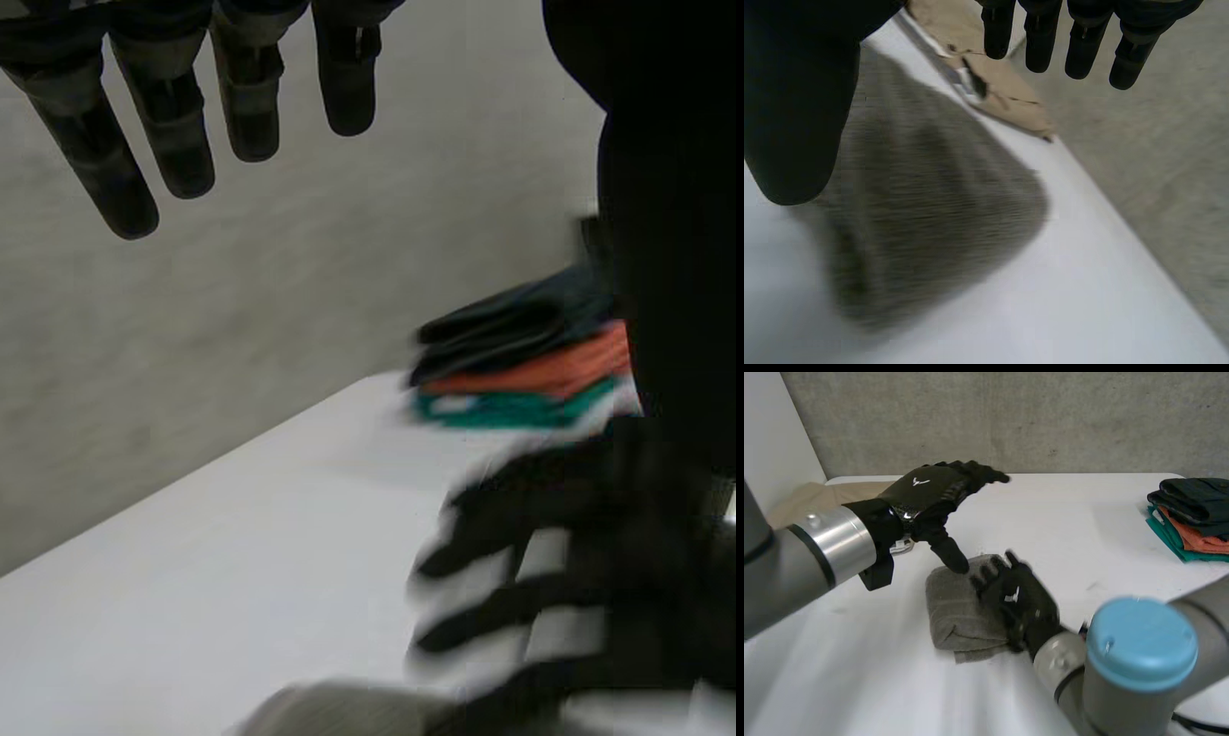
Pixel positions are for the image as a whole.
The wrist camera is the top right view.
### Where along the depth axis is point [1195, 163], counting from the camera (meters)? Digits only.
0.608

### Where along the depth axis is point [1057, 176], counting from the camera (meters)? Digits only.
0.537

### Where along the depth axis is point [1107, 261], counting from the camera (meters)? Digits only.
0.428

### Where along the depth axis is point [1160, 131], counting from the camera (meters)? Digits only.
0.653

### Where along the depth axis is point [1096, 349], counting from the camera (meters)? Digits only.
0.268

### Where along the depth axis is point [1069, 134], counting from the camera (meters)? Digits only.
0.792

